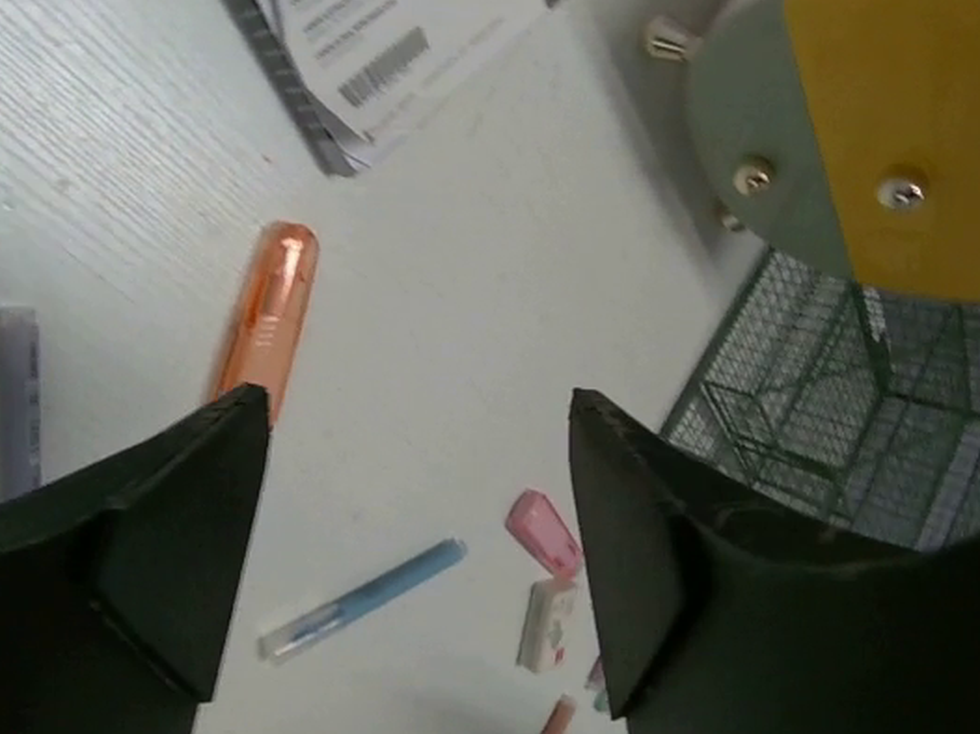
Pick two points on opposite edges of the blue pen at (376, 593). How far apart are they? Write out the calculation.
Actual size: about 11.9 cm
Endpoints: (261, 655), (465, 546)
Apparent size = sqrt((465 - 261)^2 + (655 - 546)^2) = 231 px
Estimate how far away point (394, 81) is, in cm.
29.9
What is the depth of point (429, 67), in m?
0.31
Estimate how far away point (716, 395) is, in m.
0.57
